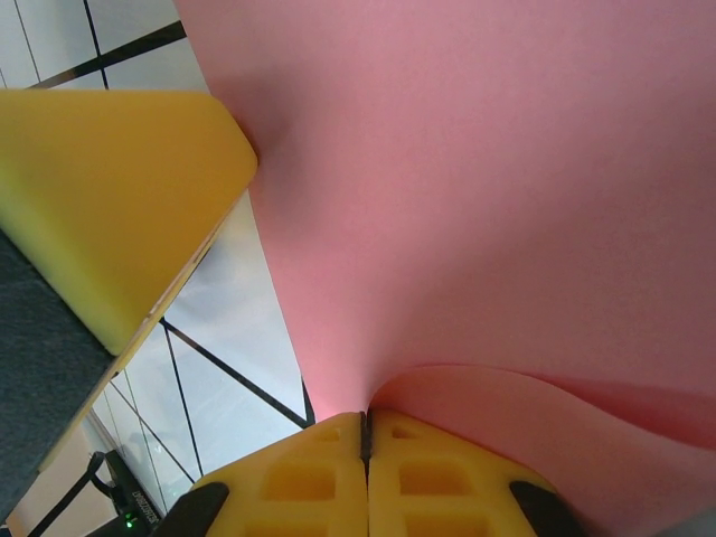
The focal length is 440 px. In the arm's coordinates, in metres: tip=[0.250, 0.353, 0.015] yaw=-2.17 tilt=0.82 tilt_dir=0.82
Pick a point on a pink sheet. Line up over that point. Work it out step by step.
Pink sheet: at (483, 192)
Going straight down, the gripper lands at: (376, 430)
Gap right in the picture ≈ 0.023 m
Gap up in the picture ≈ 0.053 m
Picture right, in the arm's axes = (cos(yaw), sin(yaw)) = (cos(-2.17), sin(-2.17)) = (-0.564, -0.826)
Picture up, in the arm's axes = (-sin(yaw), cos(yaw)) = (0.826, -0.564)
Move = gap right × picture right + gap up × picture up = 0.023 × (-0.564, -0.826) + 0.053 × (0.826, -0.564) = (0.031, -0.049) m
New position = tip + move = (0.250, 0.353) + (0.031, -0.049) = (0.281, 0.304) m
Distance to move = √(0.031² + (-0.049)²) = 0.058 m
Already lined up (within 0.02 m)? 0.058 ≥ 0.02, so no
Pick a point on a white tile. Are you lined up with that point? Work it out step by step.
White tile: at (225, 308)
Going straight down, the gripper lands at: (376, 430)
Gap right in the picture ≈ -0.063 m
Gap up in the picture ≈ 0.009 m
Picture right, in the arm's axes = (cos(yaw), sin(yaw)) = (cos(-2.17), sin(-2.17)) = (-0.564, -0.826)
Picture up, in the arm's axes = (-sin(yaw), cos(yaw)) = (0.826, -0.564)
Move = gap right × picture right + gap up × picture up = -0.063 × (-0.564, -0.826) + 0.009 × (0.826, -0.564) = (0.043, 0.047) m
New position = tip + move = (0.250, 0.353) + (0.043, 0.047) = (0.293, 0.400) m
Distance to move = √(0.043² + 0.047²) = 0.064 m
Lined up (within 0.02 m)? 0.064 ≥ 0.02, so no
